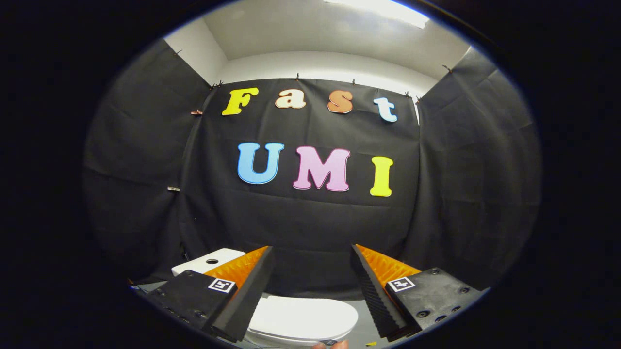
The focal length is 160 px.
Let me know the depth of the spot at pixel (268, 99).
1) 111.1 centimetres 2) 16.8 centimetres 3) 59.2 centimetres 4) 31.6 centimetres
1

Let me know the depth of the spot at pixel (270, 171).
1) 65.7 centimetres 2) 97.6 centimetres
2

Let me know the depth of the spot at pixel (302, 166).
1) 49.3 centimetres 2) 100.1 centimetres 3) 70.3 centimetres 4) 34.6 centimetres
2

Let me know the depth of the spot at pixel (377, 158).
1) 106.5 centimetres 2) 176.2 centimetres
1

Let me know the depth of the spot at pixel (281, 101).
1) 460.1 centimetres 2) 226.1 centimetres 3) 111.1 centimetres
3

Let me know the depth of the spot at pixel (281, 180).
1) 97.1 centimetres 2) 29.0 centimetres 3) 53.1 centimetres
1

